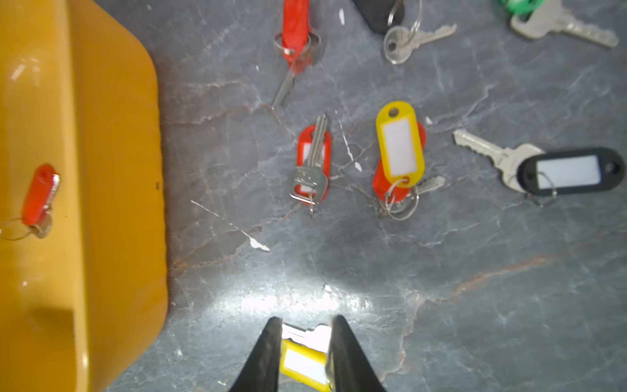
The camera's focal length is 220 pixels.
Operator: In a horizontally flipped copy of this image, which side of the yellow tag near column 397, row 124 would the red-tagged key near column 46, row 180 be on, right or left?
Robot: right
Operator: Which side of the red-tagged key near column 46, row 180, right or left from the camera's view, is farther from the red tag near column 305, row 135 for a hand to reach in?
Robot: left
